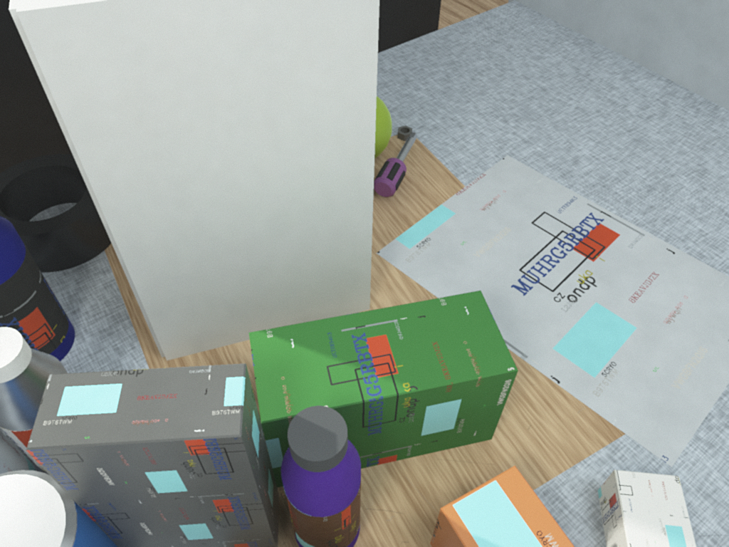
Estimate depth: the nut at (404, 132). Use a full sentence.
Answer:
The nut at (404, 132) is at a depth of 27.3 in.
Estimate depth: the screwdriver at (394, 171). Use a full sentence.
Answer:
The screwdriver at (394, 171) is at a depth of 24.1 in.
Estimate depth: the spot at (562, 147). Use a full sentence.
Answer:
The spot at (562, 147) is at a depth of 26.9 in.
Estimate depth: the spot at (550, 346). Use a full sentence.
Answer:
The spot at (550, 346) is at a depth of 19.9 in.
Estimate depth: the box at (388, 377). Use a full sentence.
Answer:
The box at (388, 377) is at a depth of 14.6 in.
